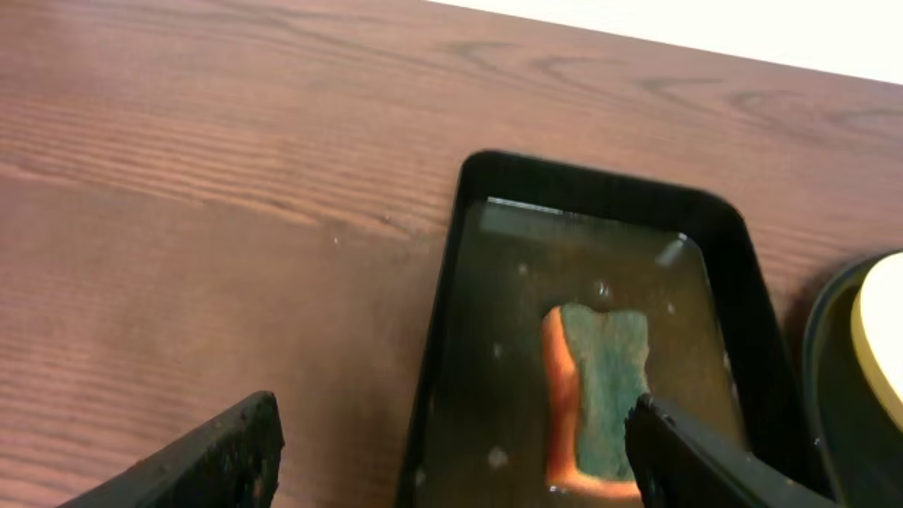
Is the fingertip distance to the sponge shorter than 100 millimetres? nope
does the gripper's pointing line pass within 20 millimetres of the small rectangular black tray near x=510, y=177 nope
Looking at this photo, what's the depth of the small rectangular black tray? 312 millimetres
